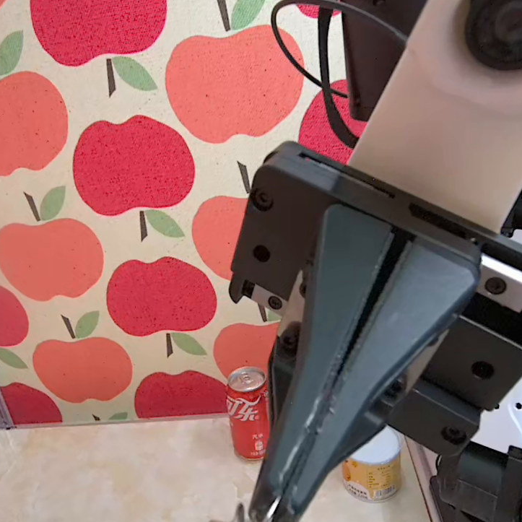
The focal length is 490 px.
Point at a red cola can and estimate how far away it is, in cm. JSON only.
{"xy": [246, 388], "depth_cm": 67.0}
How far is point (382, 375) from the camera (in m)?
0.120
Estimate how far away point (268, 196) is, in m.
0.166
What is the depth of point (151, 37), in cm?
65.4
